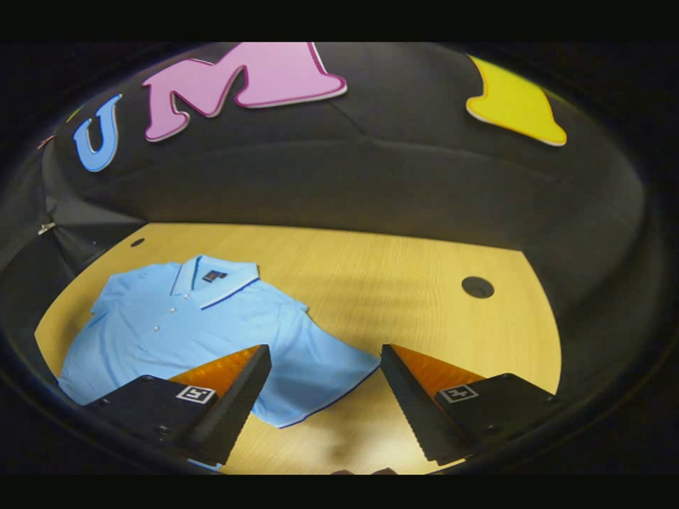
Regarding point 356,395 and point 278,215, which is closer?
point 356,395

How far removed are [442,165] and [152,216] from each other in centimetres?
79.5

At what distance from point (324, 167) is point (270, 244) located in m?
0.21

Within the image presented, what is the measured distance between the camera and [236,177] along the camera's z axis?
393mm

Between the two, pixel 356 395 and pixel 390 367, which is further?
pixel 356 395

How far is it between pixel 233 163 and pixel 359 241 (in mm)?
307

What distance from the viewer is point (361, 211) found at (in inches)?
17.14

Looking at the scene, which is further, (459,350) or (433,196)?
(433,196)

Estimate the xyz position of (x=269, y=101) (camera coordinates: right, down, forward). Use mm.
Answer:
(-101, -265, 255)

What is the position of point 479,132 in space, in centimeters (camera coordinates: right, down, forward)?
(21.4, -20.8, 24.3)

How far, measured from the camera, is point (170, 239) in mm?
506

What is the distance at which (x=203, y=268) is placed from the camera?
1.246 ft

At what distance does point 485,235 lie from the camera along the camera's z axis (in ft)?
1.35

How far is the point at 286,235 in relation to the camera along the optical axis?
0.49 meters

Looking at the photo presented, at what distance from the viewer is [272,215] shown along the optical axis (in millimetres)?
488

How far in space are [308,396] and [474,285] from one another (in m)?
0.32

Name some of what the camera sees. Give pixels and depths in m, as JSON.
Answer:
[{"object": "wooden counter", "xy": [366, 268], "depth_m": 0.386}, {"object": "light blue shirt", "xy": [190, 324], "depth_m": 0.273}]

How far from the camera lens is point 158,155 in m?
0.33
